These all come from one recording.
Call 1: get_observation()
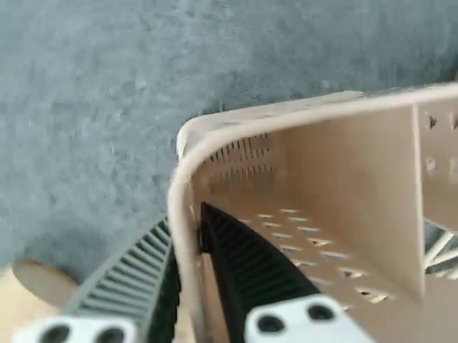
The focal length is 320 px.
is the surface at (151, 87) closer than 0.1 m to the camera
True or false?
false
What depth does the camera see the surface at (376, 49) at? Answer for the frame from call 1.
approx. 0.231 m
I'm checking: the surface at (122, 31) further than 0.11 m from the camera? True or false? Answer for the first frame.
true
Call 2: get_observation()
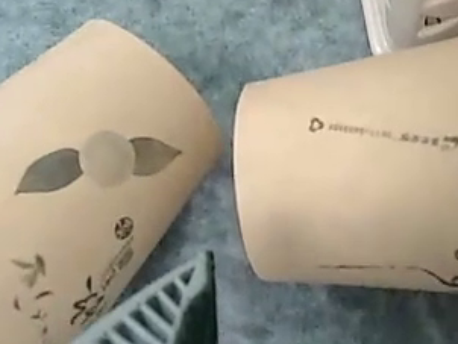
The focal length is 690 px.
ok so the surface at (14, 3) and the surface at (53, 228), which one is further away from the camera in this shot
the surface at (14, 3)
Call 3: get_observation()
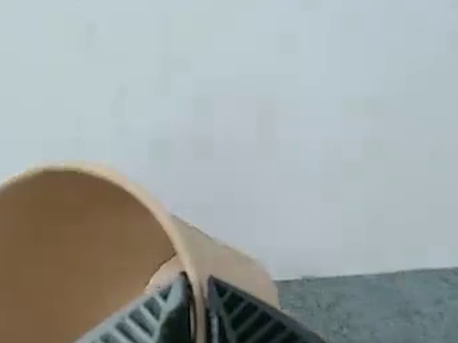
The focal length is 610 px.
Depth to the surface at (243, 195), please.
approx. 0.502 m
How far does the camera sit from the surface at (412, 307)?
approx. 0.471 m
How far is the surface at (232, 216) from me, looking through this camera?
approx. 0.509 m
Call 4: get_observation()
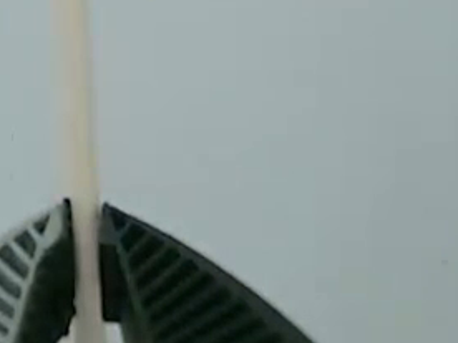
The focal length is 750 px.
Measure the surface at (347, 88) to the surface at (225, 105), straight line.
approx. 0.065 m
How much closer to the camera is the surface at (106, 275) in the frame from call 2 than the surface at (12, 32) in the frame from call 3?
0.231 m
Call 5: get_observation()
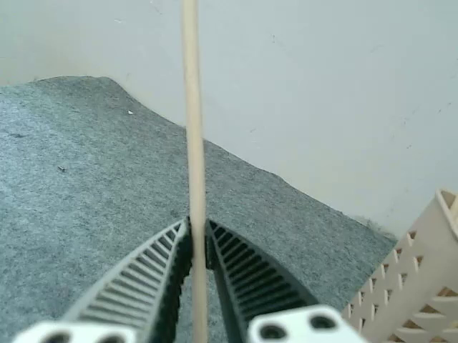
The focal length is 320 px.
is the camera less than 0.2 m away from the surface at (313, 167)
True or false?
false
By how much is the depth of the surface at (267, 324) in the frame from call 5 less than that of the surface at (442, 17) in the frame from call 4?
0.317 m
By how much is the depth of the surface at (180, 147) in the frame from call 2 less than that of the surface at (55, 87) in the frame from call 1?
0.055 m
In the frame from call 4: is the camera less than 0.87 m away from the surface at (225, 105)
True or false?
true
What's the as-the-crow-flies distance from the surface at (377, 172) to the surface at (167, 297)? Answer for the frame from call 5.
approx. 0.385 m
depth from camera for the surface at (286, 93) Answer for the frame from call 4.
approx. 0.392 m
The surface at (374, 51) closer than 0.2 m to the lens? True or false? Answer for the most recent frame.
false
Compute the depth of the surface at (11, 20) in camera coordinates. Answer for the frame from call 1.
approx. 0.213 m
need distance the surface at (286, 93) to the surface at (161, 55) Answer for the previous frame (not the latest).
approx. 0.069 m
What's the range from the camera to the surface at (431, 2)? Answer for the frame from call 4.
approx. 0.384 m
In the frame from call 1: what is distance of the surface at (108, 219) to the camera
approx. 0.229 m
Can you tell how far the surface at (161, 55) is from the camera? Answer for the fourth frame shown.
approx. 0.368 m
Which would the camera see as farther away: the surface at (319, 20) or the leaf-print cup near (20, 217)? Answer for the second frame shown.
the surface at (319, 20)
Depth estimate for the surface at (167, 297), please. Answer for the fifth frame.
approx. 0.090 m
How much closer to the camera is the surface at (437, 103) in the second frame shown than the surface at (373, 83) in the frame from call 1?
0.101 m
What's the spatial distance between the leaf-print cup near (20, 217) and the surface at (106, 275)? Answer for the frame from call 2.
approx. 0.024 m
